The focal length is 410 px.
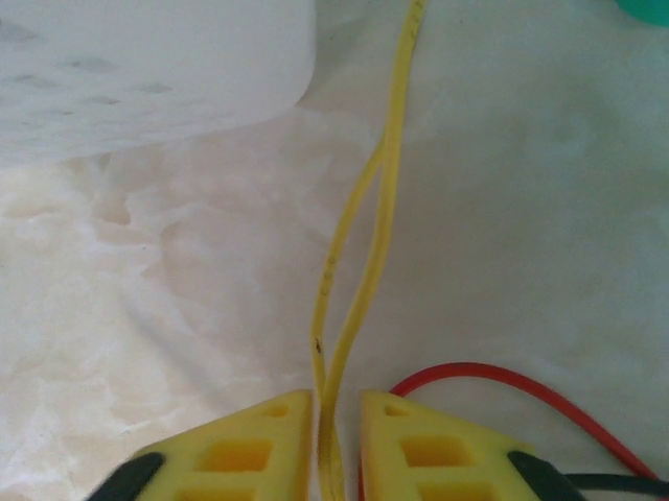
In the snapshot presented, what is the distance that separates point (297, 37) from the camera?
3.43 inches

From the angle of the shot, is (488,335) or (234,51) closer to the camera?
(234,51)

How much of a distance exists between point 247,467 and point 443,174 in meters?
0.081

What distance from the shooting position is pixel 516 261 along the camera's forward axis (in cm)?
10.1

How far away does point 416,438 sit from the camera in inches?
2.76

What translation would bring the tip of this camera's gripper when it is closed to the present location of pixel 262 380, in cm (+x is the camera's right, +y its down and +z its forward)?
(-2.0, -0.1, 2.0)

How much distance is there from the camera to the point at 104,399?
12.4 centimetres

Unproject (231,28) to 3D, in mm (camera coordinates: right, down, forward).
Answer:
(-16, -34, 62)

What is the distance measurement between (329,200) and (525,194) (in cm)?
5.0

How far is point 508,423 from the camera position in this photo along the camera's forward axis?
98 millimetres

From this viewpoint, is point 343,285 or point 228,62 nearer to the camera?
point 228,62

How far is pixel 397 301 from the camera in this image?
107 millimetres

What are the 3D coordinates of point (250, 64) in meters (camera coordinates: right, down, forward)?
(-0.016, -0.036, 0.078)

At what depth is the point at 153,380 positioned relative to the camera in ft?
0.397

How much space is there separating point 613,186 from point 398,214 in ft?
0.169

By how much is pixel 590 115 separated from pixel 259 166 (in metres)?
0.088

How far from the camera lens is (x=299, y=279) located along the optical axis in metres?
0.114

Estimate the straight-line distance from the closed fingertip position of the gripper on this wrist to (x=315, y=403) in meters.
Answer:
0.017

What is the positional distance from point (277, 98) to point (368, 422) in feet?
0.265

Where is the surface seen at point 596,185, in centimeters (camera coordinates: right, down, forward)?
(6.3, -1.7, 9.9)

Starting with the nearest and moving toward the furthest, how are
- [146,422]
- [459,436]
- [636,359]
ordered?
[459,436]
[636,359]
[146,422]

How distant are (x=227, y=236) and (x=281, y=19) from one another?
0.063m

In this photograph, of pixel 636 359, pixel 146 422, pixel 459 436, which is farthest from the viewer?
pixel 146 422

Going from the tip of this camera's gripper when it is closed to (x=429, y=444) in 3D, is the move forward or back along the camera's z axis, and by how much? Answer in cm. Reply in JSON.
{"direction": "back", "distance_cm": 2.3}

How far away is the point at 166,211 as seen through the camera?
4.95 inches

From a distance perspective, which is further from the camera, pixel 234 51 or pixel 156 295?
pixel 156 295

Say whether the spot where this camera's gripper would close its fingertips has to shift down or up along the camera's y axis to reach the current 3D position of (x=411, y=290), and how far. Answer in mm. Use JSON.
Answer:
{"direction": "up", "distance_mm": 26}
